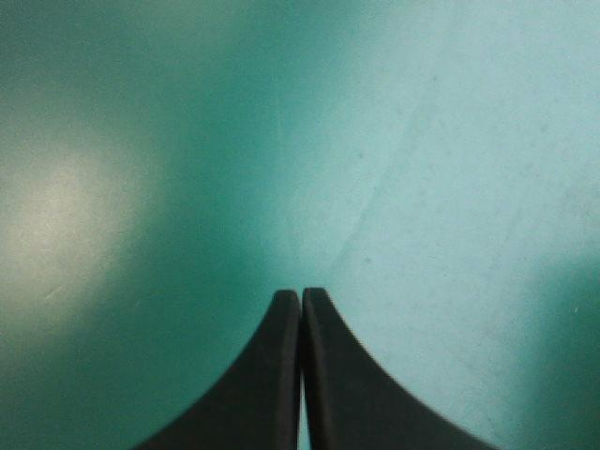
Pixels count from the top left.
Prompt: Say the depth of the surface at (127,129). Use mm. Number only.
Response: 222

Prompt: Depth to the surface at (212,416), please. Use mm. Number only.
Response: 66

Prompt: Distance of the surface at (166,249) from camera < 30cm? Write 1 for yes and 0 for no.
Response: 1

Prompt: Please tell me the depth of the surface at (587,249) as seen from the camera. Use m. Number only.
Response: 0.244

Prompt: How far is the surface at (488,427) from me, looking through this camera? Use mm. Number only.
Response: 232

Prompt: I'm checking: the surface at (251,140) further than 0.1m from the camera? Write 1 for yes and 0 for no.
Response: 1

